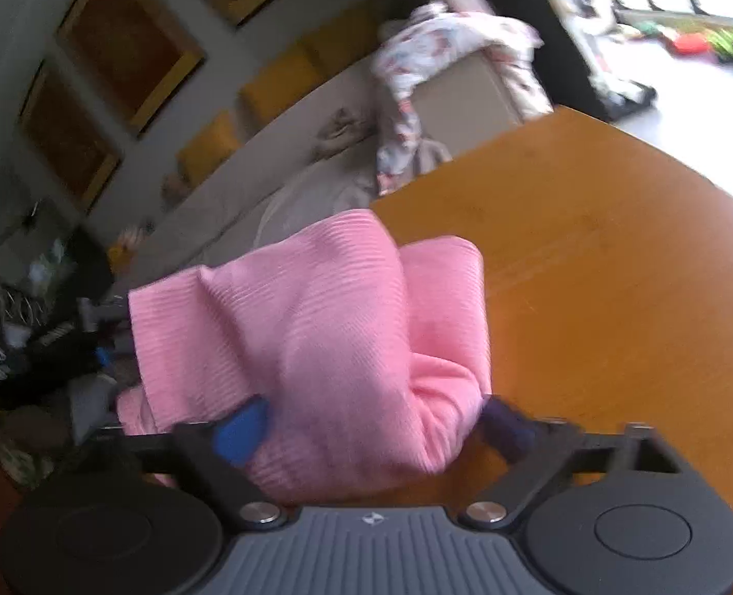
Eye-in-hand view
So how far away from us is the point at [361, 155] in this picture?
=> around 111.0 cm
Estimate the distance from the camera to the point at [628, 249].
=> around 16.9 cm
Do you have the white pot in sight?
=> no
